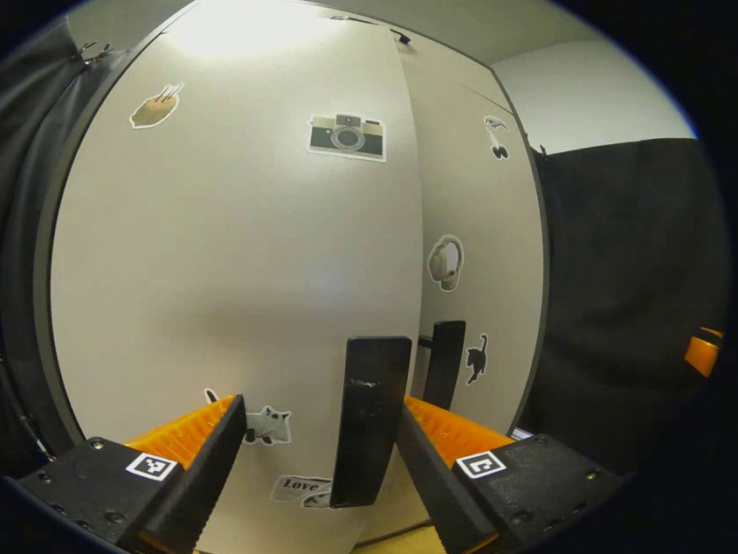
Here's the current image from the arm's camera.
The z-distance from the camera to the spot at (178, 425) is 9 cm.
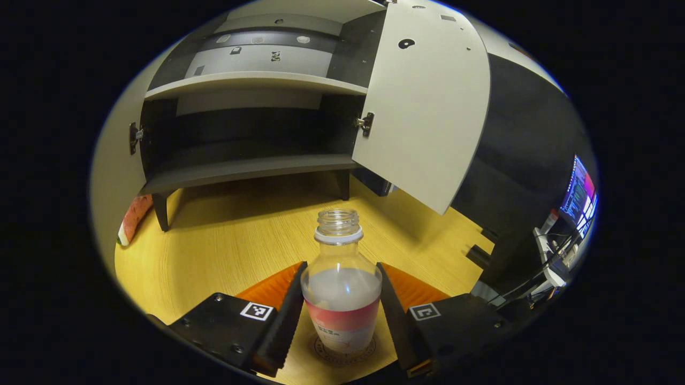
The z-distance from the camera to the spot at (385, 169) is 28 cm.
